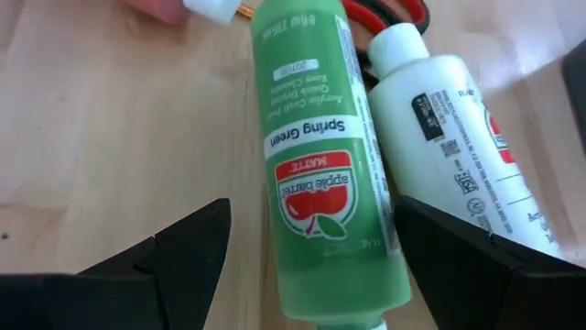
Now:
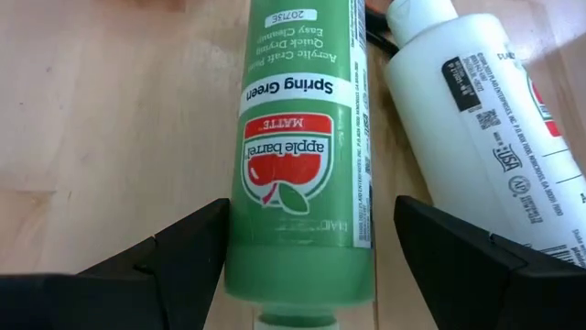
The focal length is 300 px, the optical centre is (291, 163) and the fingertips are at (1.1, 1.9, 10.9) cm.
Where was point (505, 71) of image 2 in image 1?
[465, 106]
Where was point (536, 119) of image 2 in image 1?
[491, 148]
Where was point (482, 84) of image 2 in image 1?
[445, 118]
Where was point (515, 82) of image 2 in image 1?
[474, 115]
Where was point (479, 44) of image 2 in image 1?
[443, 82]
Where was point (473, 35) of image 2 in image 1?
[439, 74]
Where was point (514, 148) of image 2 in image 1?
[471, 174]
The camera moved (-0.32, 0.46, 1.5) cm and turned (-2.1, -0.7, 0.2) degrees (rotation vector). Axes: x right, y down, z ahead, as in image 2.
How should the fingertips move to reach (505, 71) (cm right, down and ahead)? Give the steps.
Match in image 1: (465, 106)
Lens distortion: small
With the camera's turn undone = (465, 106) rotated by (2.1, 0.7, -0.2) degrees = (471, 93)
Shift in x = 471 − 505 = -34 px
Pixels from centre = 471 − 291 = 180 px
Depth = (focal length × move right − pixels from centre × move ahead) / shift = (300 × (-0.32) − 180 × 1.5) / (-34) = (-96 − 270) / (-34) = -366 / (-34) = 10.8 cm
Right of the camera = (x − centre x) × depth / focal length = (505 − 291) × 10.8 / 300 = 7.7 cm
Down from the camera = (y − centre y) × depth / focal length = (71 − 163) × 10.8 / 300 = -3.3 cm
From the fingertips = (right, down, depth) − fingertips = (7.7, -3.3, 10.8) − (1.1, 1.9, 10.9) = (6.6, -5.2, -0.1) cm
Between the fingers? no
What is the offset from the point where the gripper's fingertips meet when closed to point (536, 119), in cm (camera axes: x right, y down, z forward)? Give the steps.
Match in image 1: (491, 148)
Lens distortion: small
With the camera's turn undone = (491, 148) rotated by (2.1, 0.7, -0.2) degrees = (497, 136)
Shift in x = 497 − 536 = -39 px
Pixels from centre = 497 − 291 = 206 px
Depth = (focal length × move right − pixels from centre × move ahead) / shift = (300 × (-0.32) − 206 × 1.5) / (-39) = (-96 − 309) / (-39) = -405 / (-39) = 10.4 cm
Right of the camera = (x − centre x) × depth / focal length = (536 − 291) × 10.4 / 300 = 8.5 cm
Down from the camera = (y − centre y) × depth / focal length = (119 − 163) × 10.4 / 300 = -1.5 cm
From the fingertips = (right, down, depth) − fingertips = (8.5, -1.5, 10.4) − (1.1, 1.9, 10.9) = (7.4, -3.4, -0.5) cm
Between the fingers? no
